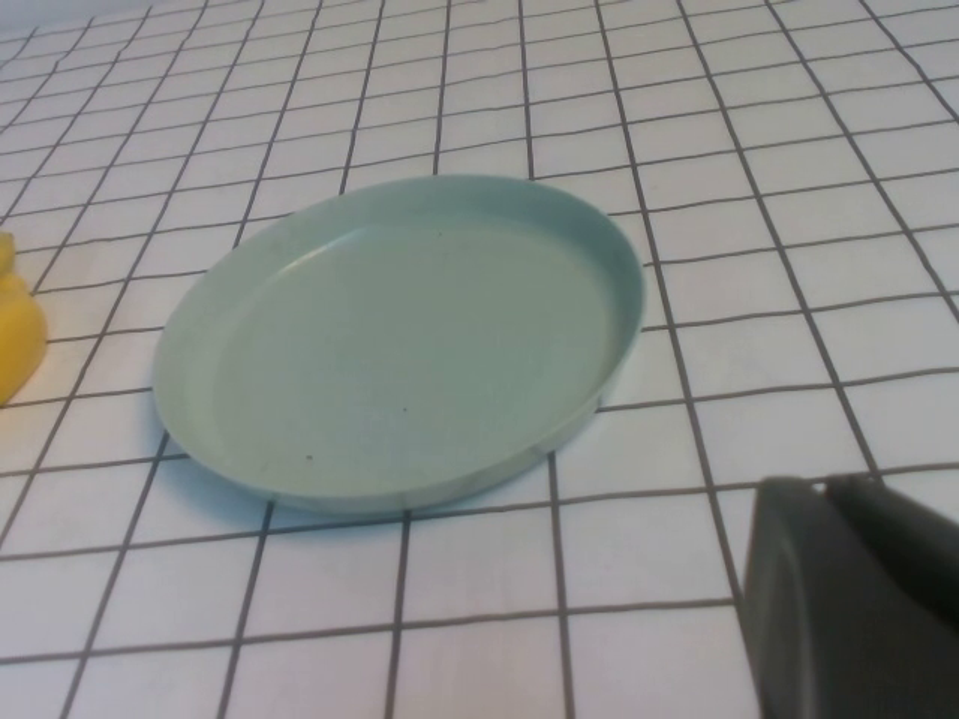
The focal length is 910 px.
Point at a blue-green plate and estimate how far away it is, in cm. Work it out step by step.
Location: (411, 337)
Edges: (159, 406), (642, 286)
Span in the image = √((642 − 159)² + (406 − 286)²) = 498 px
Actual span ≈ 19.5 cm
Depth = focal length × actual span ÷ span in the image = 910 × 19.5 ÷ 498 = 35.6 cm
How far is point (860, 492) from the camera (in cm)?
10.8
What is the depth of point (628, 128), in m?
0.506
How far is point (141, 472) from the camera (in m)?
0.356
